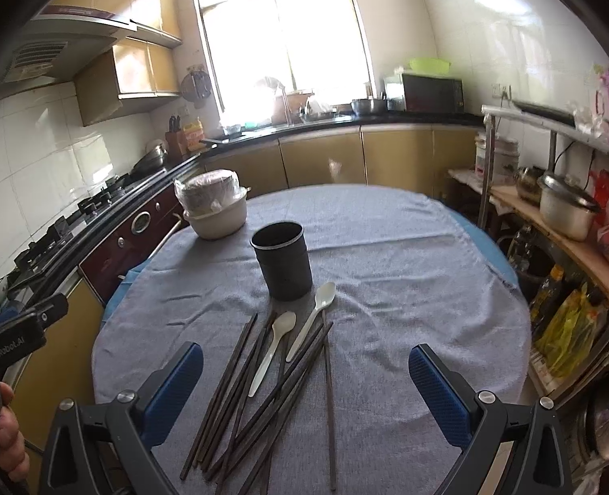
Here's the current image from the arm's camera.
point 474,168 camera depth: 117 centimetres.
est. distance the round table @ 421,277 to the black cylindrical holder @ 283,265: 22 centimetres.
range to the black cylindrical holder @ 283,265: 35 centimetres.
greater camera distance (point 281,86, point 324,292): Point 281,86.
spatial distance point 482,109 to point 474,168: 71 centimetres.
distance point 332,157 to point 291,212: 71 centimetres.
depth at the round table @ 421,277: 37 centimetres.
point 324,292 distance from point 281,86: 150 centimetres.
